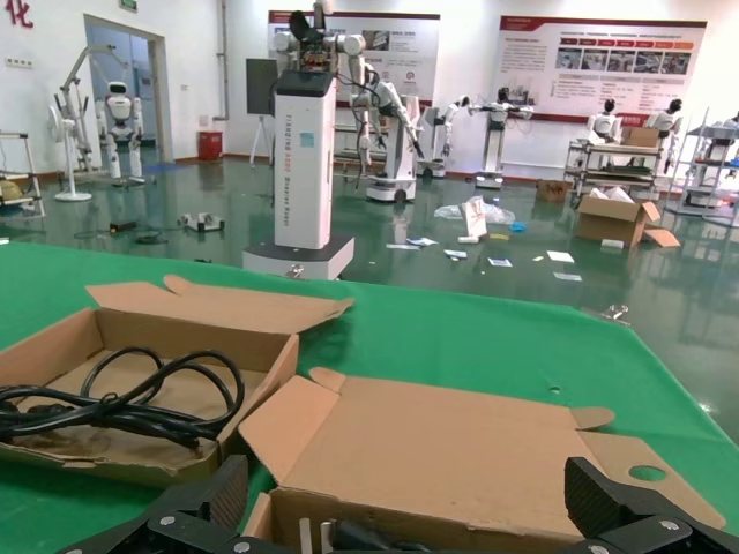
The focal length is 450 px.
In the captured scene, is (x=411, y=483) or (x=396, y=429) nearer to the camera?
(x=411, y=483)

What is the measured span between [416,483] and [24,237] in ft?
14.733

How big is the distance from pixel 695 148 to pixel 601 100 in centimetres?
133.1

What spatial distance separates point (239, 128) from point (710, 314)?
6.551 m

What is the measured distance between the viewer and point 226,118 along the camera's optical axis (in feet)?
23.364

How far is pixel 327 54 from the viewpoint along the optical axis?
262.4 cm

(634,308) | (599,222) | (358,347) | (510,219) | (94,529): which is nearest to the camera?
(94,529)

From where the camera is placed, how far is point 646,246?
4.441 meters

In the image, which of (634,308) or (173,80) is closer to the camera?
(634,308)

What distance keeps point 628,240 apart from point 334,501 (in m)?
4.789

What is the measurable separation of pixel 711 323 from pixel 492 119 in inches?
165.96

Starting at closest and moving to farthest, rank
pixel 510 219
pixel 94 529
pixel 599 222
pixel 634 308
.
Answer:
pixel 94 529 → pixel 634 308 → pixel 599 222 → pixel 510 219

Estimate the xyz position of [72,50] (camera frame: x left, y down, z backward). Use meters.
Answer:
(3.483, -2.669, -5.193)

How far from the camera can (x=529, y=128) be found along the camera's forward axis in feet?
20.652

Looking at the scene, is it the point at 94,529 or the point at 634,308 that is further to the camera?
the point at 634,308

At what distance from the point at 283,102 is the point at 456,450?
2395mm

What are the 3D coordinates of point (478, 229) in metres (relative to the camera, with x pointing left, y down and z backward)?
(-1.033, -0.492, -4.389)

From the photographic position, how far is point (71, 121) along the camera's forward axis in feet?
17.076

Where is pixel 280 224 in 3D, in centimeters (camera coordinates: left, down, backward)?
(53.9, -32.5, -265.7)

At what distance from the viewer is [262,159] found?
719.7cm

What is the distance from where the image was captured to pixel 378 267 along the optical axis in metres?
3.342

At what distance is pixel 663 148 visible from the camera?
543.5 cm

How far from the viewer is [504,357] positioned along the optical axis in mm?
587
